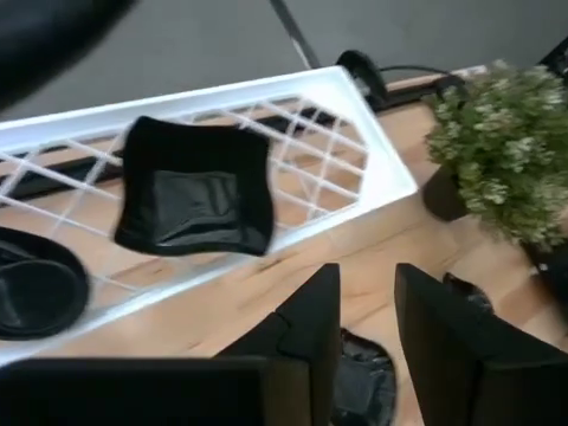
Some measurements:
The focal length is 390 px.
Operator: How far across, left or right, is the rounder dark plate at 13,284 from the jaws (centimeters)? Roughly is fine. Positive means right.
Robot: -17
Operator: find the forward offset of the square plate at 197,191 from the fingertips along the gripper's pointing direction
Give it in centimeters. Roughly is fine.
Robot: 14
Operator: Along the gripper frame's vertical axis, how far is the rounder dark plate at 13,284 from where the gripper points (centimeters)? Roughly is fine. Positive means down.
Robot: 4
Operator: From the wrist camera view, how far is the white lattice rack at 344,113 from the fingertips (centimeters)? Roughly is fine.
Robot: 26
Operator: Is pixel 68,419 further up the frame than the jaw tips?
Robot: no
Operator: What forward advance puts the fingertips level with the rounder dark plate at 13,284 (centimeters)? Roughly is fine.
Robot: 7
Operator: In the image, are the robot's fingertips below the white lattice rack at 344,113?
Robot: yes
